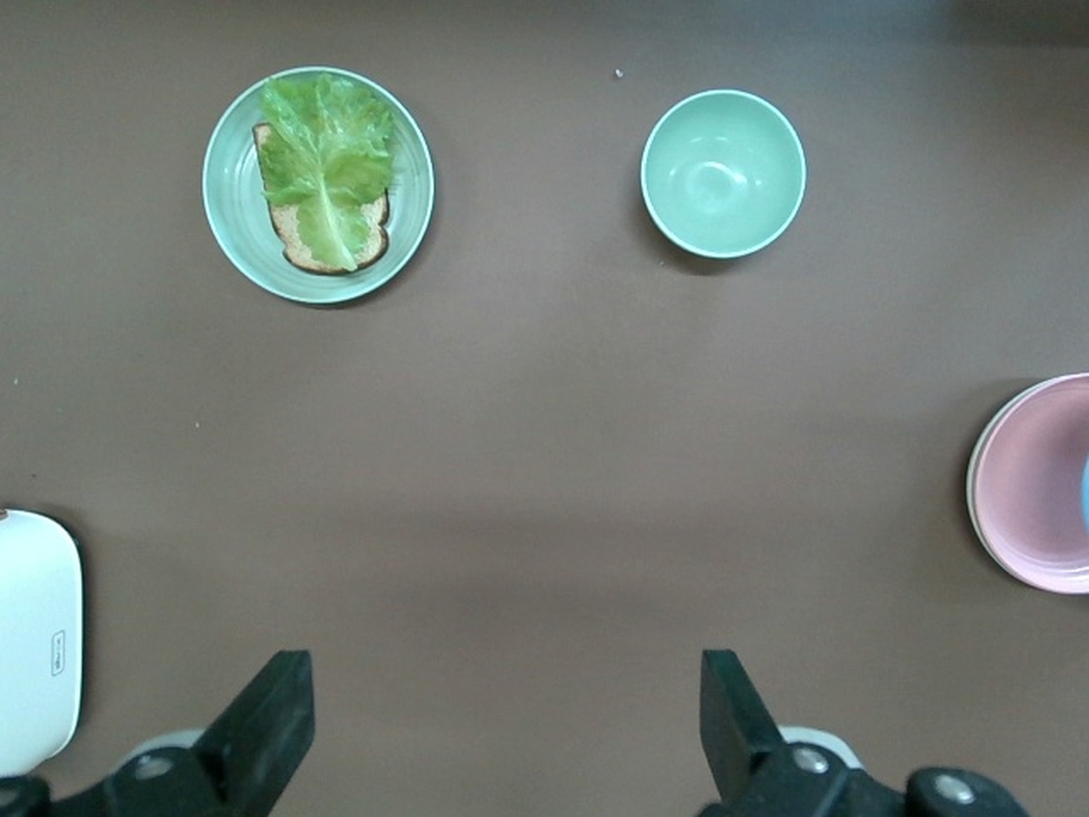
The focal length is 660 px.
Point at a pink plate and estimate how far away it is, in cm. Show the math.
Location: (1038, 485)
Opposite edges: (1027, 388), (1027, 584)
Apparent span = 584 − 388 = 196 px
Real span ≈ 17.5 cm
Depth = focal length × real span / apparent span = 660 × 17.5 / 196 = 58.9 cm
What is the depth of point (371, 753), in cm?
62.0
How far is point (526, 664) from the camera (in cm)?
61.3
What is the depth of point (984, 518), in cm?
58.4
